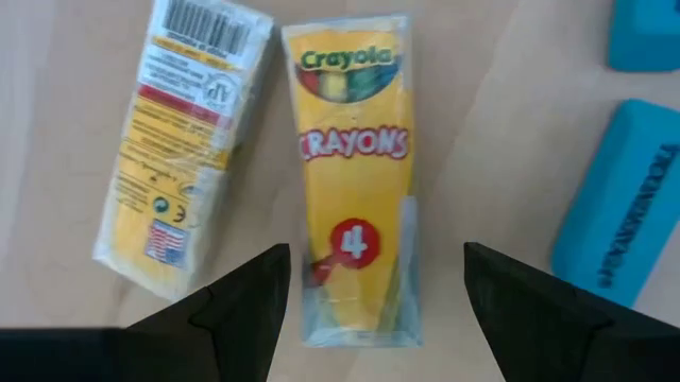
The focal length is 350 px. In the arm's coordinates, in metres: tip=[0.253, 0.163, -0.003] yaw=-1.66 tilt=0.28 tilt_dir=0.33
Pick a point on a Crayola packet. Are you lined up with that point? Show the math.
Crayola packet: at (353, 180)
Going straight down, the gripper lands at: (374, 254)
Offset right in the image: about -0.005 m
Offset up in the image: about 0.025 m
Image right, in the arm's axes = (cos(yaw), sin(yaw)) = (cos(-1.66), sin(-1.66)) = (-0.089, -0.996)
Image up, in the arm's axes = (-sin(yaw), cos(yaw)) = (0.996, -0.089)
Move = offset right * image right + offset up * image up = -0.005 * (-0.089, -0.996) + 0.025 * (0.996, -0.089) = (0.025, 0.003) m
New position = tip + move = (0.253, 0.163) + (0.025, 0.003) = (0.278, 0.166) m
Distance to move = sqrt(0.025^2 + 0.003^2) = 0.025 m
Lined up (within 0.02 m)? 0.025 >= 0.02, so no
